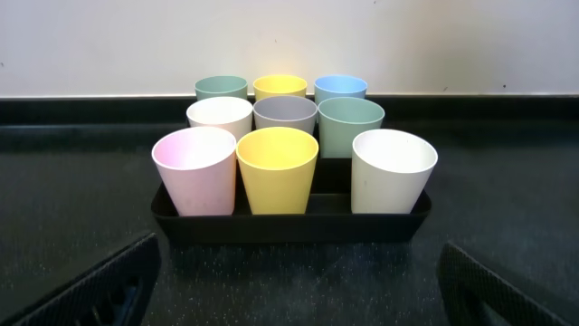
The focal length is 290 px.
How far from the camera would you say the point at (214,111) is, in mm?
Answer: ~351 mm.
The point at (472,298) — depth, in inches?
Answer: ~3.2 in.
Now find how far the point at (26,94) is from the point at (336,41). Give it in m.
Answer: ~0.503 m.
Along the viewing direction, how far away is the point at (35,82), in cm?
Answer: ~46.2 cm.
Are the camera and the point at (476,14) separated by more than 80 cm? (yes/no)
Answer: No.
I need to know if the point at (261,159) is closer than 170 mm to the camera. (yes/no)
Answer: No.
